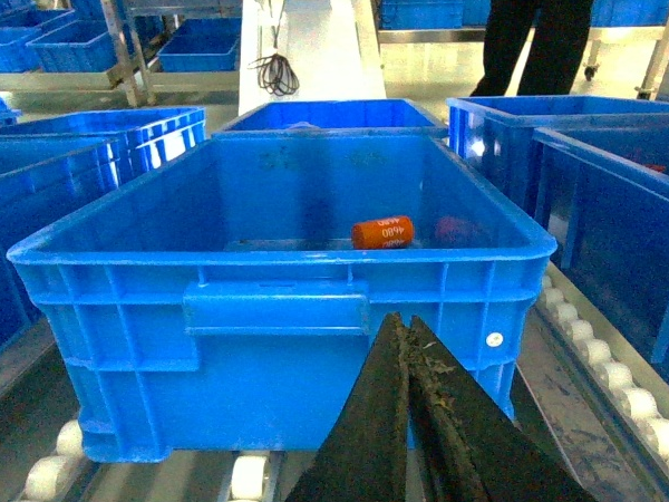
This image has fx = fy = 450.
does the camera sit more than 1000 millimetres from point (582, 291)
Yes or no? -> No
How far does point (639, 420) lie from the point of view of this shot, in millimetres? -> Approx. 367 millimetres
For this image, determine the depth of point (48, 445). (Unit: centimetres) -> Approx. 37.3 centimetres
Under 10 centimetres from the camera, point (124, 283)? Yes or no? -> No
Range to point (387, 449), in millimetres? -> Approx. 61 millimetres
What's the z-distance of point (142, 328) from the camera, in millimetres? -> Approx. 271 millimetres
